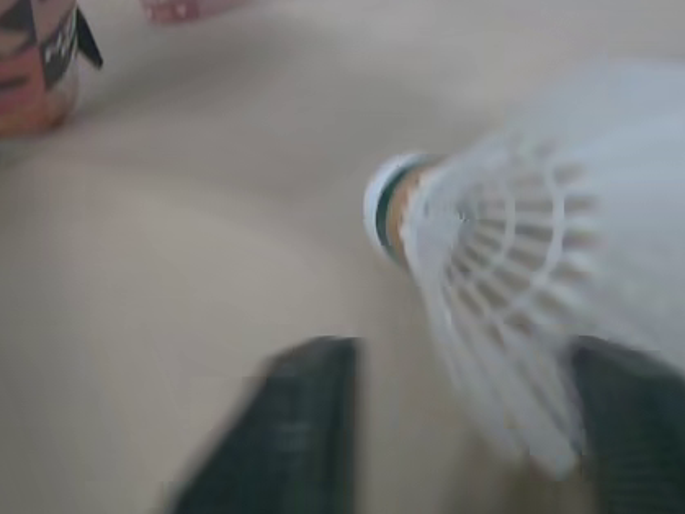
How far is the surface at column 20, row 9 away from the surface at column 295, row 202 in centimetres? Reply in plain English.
It's about 9.7 centimeters.
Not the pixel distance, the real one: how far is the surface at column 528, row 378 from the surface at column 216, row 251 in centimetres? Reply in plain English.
approx 9.0 centimeters
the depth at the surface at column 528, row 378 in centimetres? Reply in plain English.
Close to 10.2 centimeters.
